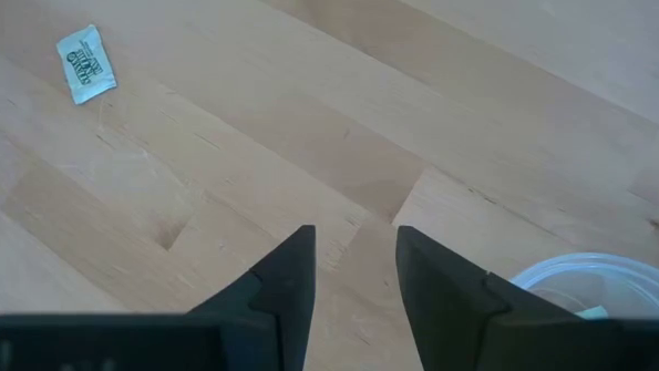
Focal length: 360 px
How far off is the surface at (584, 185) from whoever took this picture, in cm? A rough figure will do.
23 centimeters
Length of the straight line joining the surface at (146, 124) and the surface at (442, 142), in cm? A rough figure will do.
21 centimeters
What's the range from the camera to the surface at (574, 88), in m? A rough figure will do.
0.24 meters
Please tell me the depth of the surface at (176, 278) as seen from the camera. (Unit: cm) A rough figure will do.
23 centimeters
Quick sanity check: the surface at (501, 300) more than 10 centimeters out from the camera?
no
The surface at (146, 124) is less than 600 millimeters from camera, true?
yes
